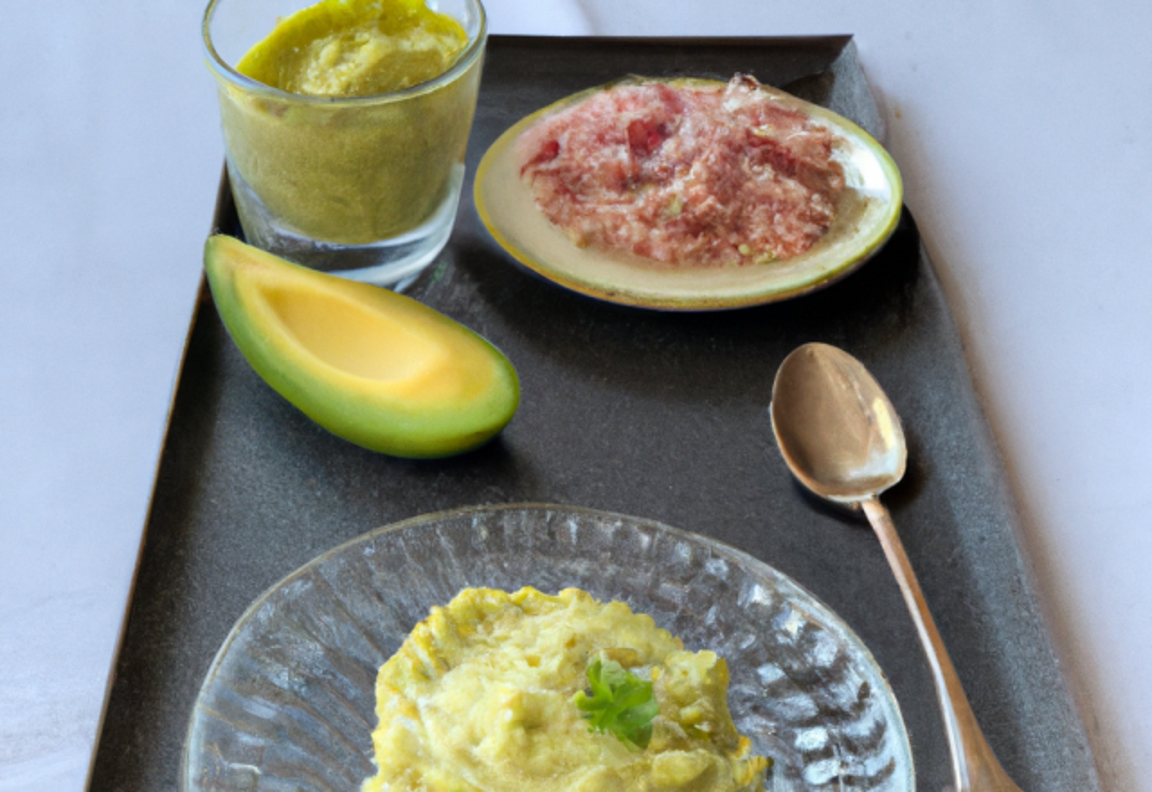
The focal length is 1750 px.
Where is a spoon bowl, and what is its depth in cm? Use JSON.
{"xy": [836, 425], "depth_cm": 55.2}
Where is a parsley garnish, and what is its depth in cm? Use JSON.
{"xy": [618, 704], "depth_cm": 41.9}
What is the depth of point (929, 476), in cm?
54.5
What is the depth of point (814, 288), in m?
0.584
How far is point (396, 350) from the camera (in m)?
0.537
